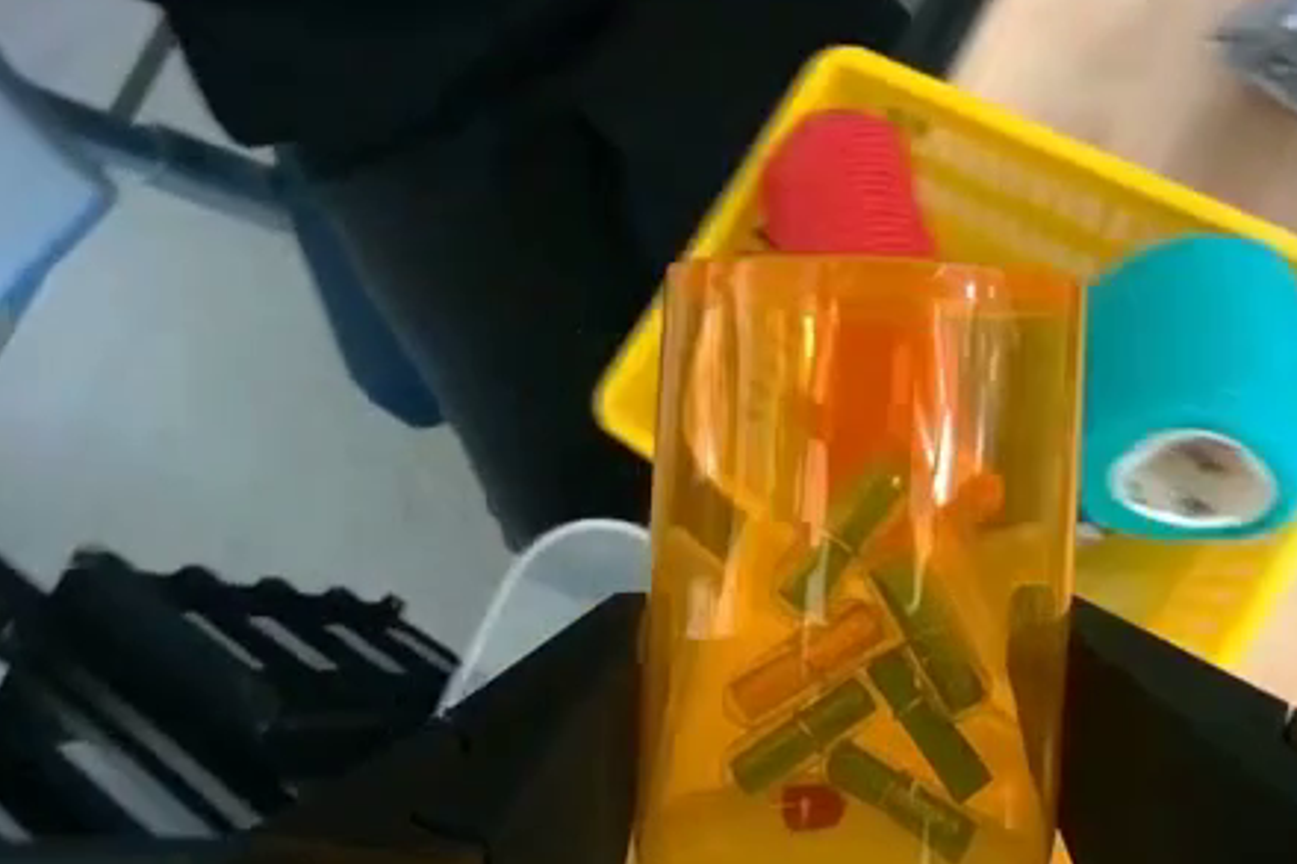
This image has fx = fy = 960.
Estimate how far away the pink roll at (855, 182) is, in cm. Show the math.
True span ≈ 3.6 cm
Edges: (761, 182), (912, 182)
Span in the image = 912 - 761 = 151 px
Distance from the camera = focal length · true span / span in the image = 960 · 3.6 / 151 = 22.9 cm
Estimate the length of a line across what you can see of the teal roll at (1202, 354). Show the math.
True span ≈ 6.2 cm
Edges: (1202, 237), (1202, 538)
Span in the image = 538 - 237 = 301 px
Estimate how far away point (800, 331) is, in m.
0.08
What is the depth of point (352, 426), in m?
1.02
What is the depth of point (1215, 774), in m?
0.07
